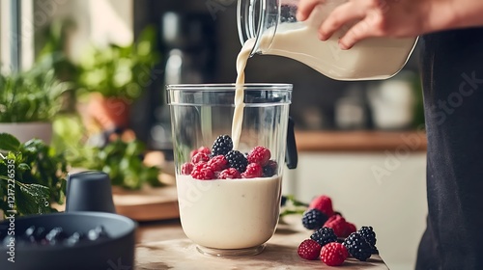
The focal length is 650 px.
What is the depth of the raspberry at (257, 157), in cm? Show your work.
Edge pixels: (247, 156), (270, 156)
True span ~ 3.5 cm
Span in the image = 270 - 247 = 23 px
Depth = focal length * true span / span in the image = 650 * 3.5 / 23 = 98.9 cm
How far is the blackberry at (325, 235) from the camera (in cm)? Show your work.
Edge pixels: (310, 238), (333, 230)
True span ~ 3.7 cm
Span in the image = sqrt((333 - 310)**2 + (238 - 230)**2) = 24 px
Depth = focal length * true span / span in the image = 650 * 3.7 / 24 = 100.2 cm
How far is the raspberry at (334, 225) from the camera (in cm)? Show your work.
Edge pixels: (326, 221), (344, 233)
True span ~ 3.7 cm
Span in the image = sqrt((344 - 326)**2 + (233 - 221)**2) = 22 px
Depth = focal length * true span / span in the image = 650 * 3.7 / 22 = 109.3 cm
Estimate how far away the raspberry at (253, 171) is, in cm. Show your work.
Edge pixels: (241, 174), (262, 174)
True span ~ 3.1 cm
Span in the image = 262 - 241 = 21 px
Depth = focal length * true span / span in the image = 650 * 3.1 / 21 = 96.0 cm
